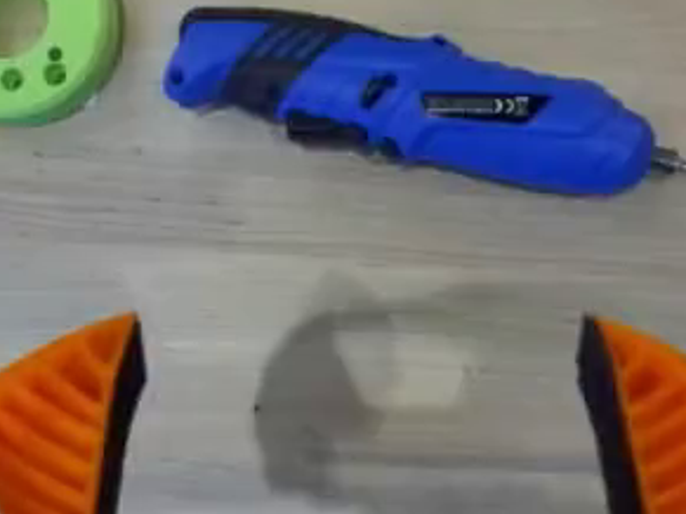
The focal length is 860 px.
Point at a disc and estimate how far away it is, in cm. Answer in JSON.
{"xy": [20, 22], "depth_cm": 39.1}
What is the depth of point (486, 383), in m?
0.381
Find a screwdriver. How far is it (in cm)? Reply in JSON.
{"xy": [406, 104], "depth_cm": 34.4}
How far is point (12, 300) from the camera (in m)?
0.389
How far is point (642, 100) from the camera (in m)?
0.383
